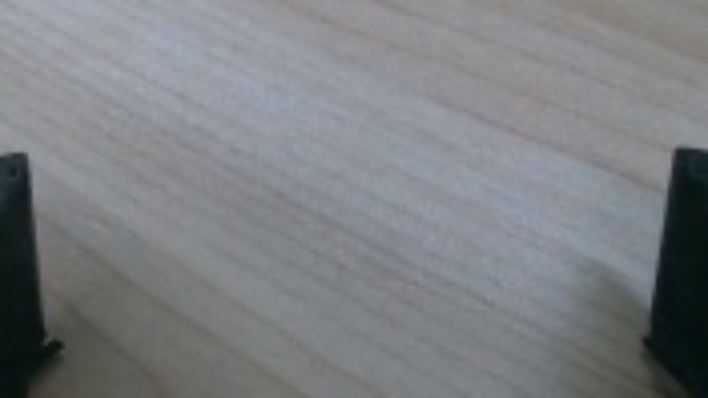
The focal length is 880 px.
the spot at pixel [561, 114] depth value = 0.123 meters
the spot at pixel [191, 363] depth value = 0.104 meters
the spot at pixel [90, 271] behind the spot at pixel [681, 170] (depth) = 0.021 meters
